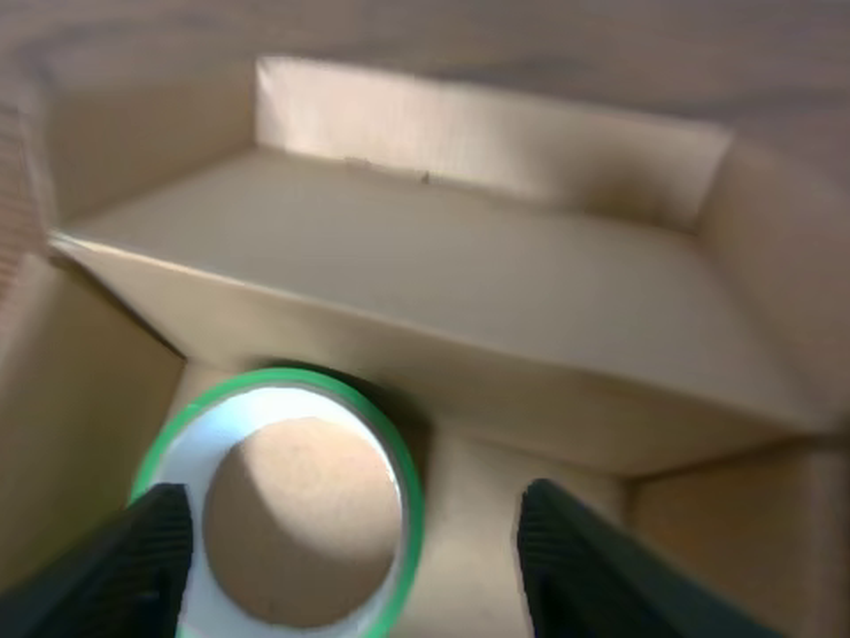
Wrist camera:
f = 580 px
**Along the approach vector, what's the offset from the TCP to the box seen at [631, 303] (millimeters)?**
82

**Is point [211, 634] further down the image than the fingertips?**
yes

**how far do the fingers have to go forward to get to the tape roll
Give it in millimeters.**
100

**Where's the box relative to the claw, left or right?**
right

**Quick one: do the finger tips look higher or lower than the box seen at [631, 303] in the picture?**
lower

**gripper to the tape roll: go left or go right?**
left

